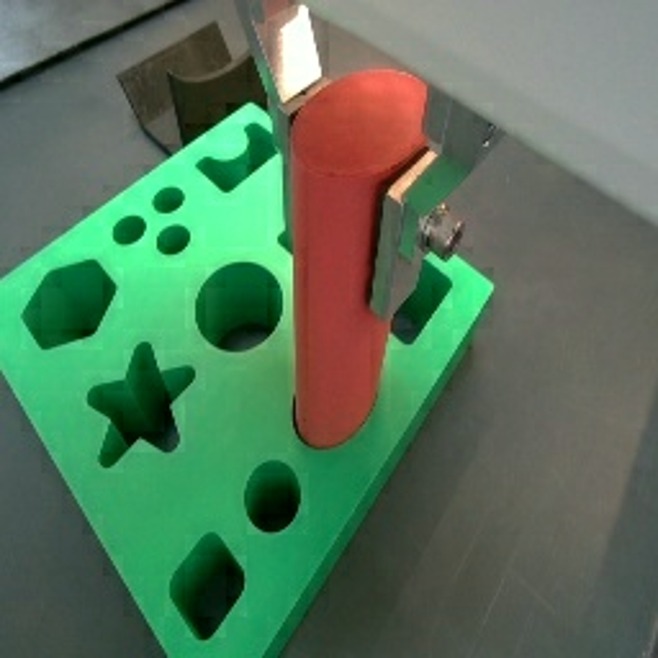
what's the real distance point column 605, row 497 to point column 206, row 57
I need it in inches.
Roughly 18.0 inches

what's the real distance point column 633, row 589 to point column 32, row 194
I need it in inches.
Roughly 19.5 inches

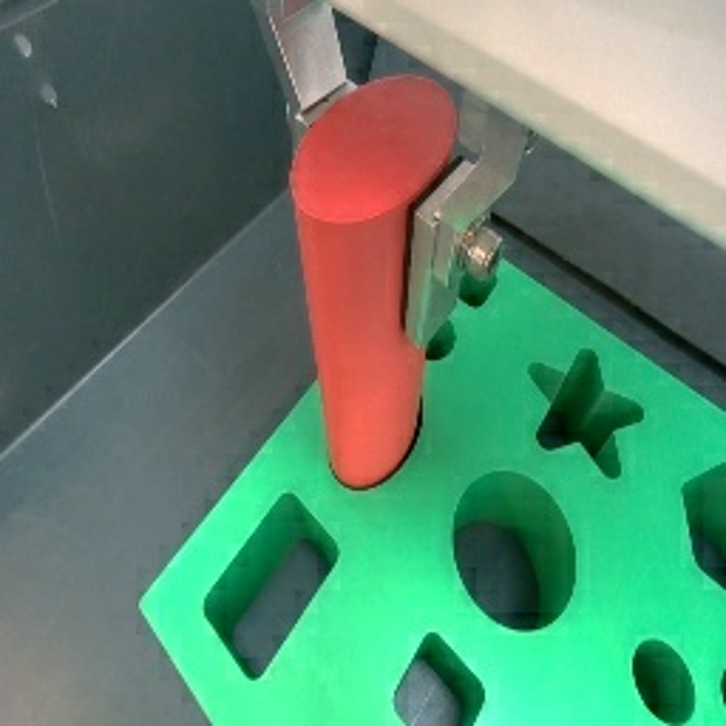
what's the real distance point column 724, row 486 to point column 267, row 648
I need it in inches.
Roughly 9.2 inches

what's the real distance point column 358, row 338 to point column 707, row 497
I need it in inches.
Roughly 8.1 inches

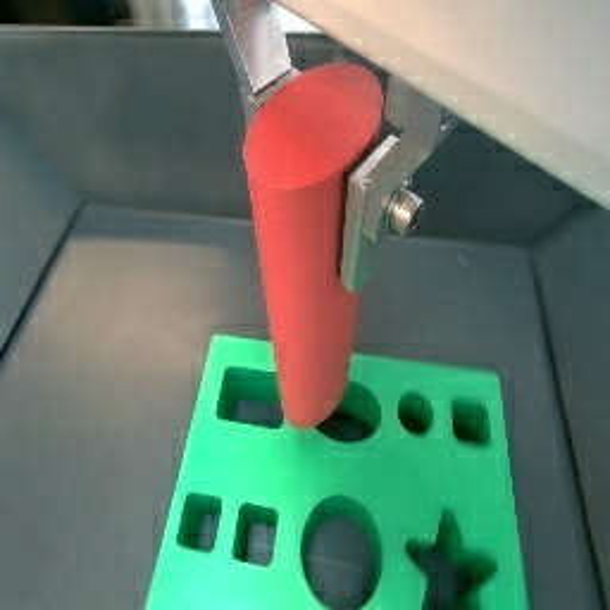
what's the real distance point column 391, row 167 to point column 20, row 289
I need it in inches.
Roughly 17.4 inches

what's the real distance point column 592, row 137 to point column 158, row 313
I need it in inches.
Roughly 15.1 inches

